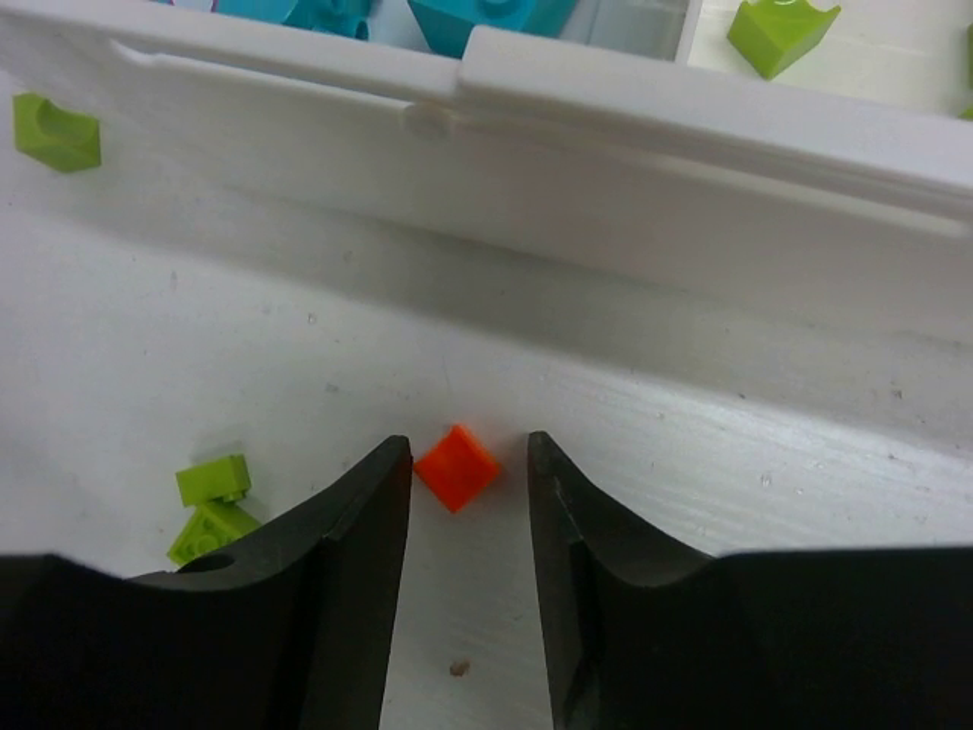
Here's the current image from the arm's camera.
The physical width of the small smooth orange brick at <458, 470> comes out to 1.7 centimetres.
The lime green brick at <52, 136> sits 16.3 centimetres from the camera.
